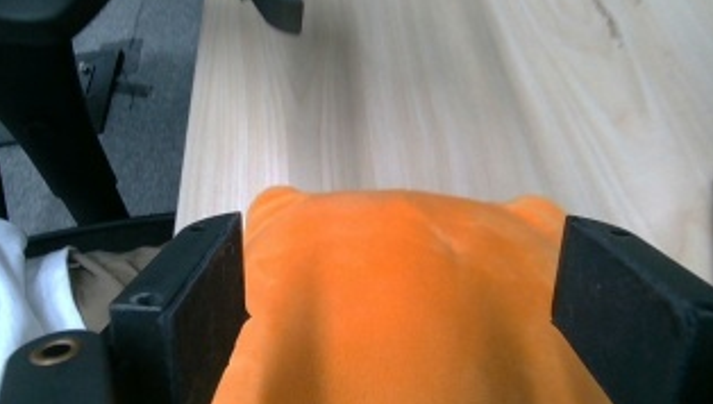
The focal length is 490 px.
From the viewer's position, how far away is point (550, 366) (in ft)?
0.377

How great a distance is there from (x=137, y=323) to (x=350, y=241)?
0.254 ft

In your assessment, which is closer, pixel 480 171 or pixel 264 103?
pixel 480 171

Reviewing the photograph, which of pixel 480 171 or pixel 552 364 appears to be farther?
pixel 480 171

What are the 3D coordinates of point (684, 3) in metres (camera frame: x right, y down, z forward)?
(0.207, -0.125, 0.313)

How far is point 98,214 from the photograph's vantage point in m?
0.505

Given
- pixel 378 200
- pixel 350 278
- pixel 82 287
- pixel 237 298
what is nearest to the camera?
pixel 237 298

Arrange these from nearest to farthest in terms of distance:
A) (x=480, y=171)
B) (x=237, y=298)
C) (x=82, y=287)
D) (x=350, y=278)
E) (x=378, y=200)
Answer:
(x=237, y=298)
(x=350, y=278)
(x=378, y=200)
(x=480, y=171)
(x=82, y=287)

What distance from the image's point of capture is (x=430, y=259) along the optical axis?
128mm

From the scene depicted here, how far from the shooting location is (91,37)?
1.458 metres

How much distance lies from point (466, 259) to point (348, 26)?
242 millimetres

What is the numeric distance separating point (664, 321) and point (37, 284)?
13.63 inches

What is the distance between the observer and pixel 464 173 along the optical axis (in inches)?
10.15

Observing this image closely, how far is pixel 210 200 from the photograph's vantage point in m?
0.262

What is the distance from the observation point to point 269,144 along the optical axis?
280mm

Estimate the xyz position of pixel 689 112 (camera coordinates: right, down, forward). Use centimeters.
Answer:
(17.9, -4.8, 26.7)

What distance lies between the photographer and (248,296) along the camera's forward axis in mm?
138

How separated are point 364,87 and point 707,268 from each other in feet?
0.647

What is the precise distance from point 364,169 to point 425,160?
0.109ft

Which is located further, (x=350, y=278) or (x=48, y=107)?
(x=48, y=107)

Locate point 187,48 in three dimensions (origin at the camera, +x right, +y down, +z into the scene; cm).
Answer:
(-47.7, -43.2, 138.6)

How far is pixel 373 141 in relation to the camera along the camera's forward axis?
0.274 meters
